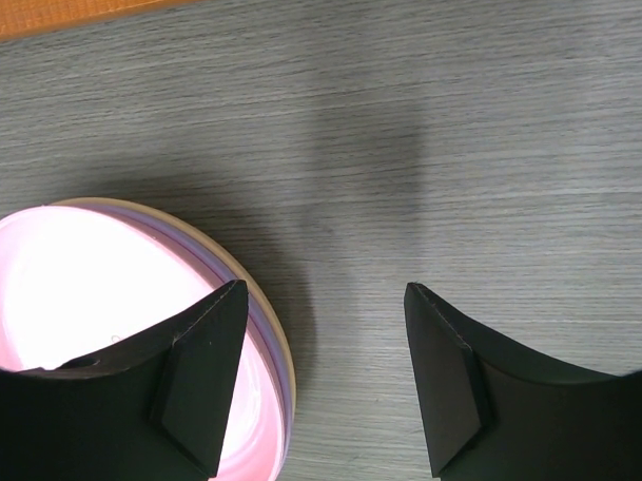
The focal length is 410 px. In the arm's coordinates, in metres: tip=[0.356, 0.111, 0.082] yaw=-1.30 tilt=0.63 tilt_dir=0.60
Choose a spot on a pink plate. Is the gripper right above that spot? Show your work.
Pink plate: pixel (66, 263)
Going straight down, the gripper lands at: (354, 240)
Gap right in the image ≈ -0.156 m
Gap up in the image ≈ -0.018 m
Image right, in the arm's axes = (cos(yaw), sin(yaw)) = (cos(-1.30), sin(-1.30)) = (0.267, -0.964)
Image up, in the arm's axes = (-sin(yaw), cos(yaw)) = (0.964, 0.267)
Move = gap right * image right + gap up * image up = -0.156 * (0.267, -0.964) + (-0.018) * (0.964, 0.267) = (-0.059, 0.146) m
New position = tip + move = (0.356, 0.111) + (-0.059, 0.146) = (0.297, 0.257) m
Length of the move = sqrt((-0.059)^2 + 0.146^2) = 0.157 m
Lined up (within 0.02 m)? 0.157 >= 0.02, so no
